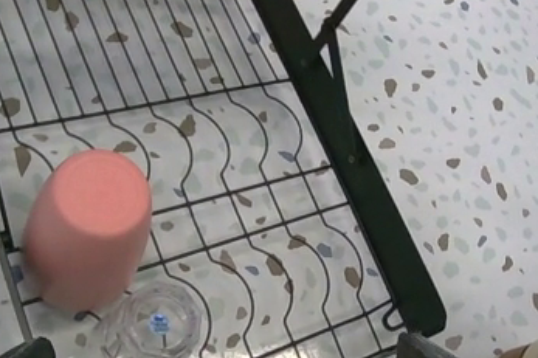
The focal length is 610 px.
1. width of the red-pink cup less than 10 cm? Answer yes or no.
Yes
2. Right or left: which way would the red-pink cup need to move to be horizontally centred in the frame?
Right
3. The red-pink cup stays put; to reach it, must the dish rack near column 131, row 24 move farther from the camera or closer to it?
Closer
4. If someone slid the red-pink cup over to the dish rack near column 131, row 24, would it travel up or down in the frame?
Up
